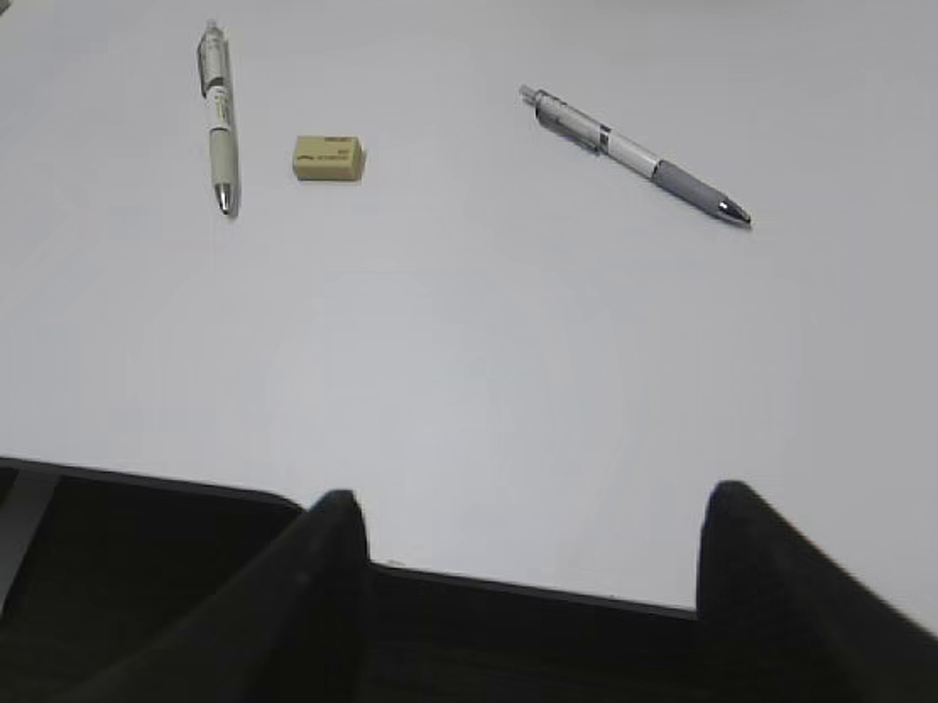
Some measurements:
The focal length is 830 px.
Query: If every pixel's y were replaced by height minus y, which side would the eraser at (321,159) land on, left or right?
Result: left
Query: Would the eraser get closer to the centre if the camera's view shifted right?
Result: no
